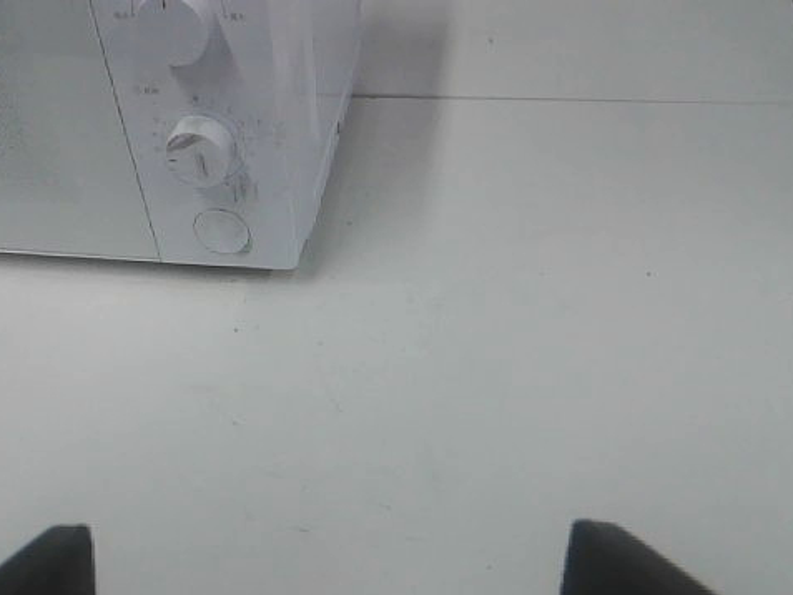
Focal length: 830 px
would the round button located at (220, 231) be more than 1cm across
Yes or no?
Answer: yes
